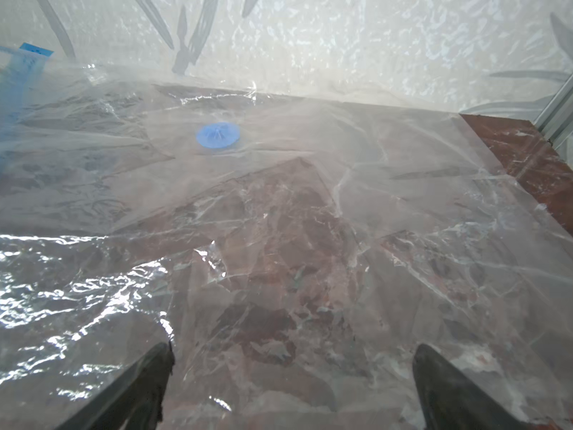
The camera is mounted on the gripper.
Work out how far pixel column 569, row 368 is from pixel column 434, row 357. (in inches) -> In the real scene, pixel column 569, row 368 and pixel column 434, row 357 are separated by 6.3 inches, point to point.
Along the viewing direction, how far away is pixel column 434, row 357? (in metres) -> From the viewpoint of this photo, pixel column 434, row 357 is 0.082 metres away.
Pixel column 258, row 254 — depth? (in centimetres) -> The distance from the camera to pixel column 258, row 254 is 20.2 centimetres.
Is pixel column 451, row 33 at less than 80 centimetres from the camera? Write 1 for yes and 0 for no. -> 1
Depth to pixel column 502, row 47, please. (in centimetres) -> Relative to the camera, pixel column 502, row 47 sits at a depth of 32.5 centimetres.
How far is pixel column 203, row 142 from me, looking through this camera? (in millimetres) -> The distance between the lens and pixel column 203, row 142 is 303 millimetres.
